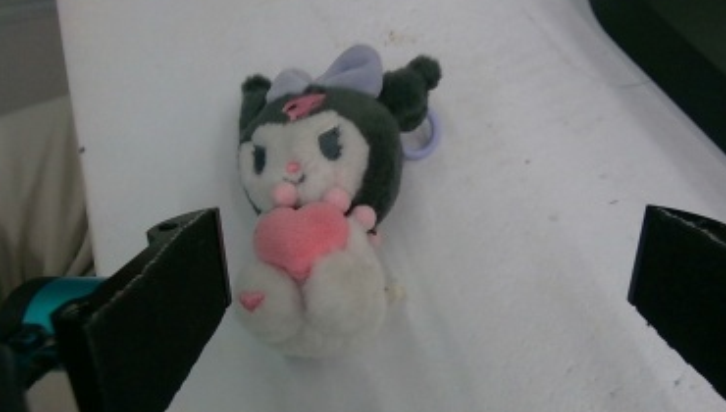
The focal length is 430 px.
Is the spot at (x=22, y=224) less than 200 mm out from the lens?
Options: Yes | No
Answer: No
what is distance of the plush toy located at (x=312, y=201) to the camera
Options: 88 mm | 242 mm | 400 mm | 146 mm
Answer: 146 mm
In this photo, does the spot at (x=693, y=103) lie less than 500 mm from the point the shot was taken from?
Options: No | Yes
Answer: Yes
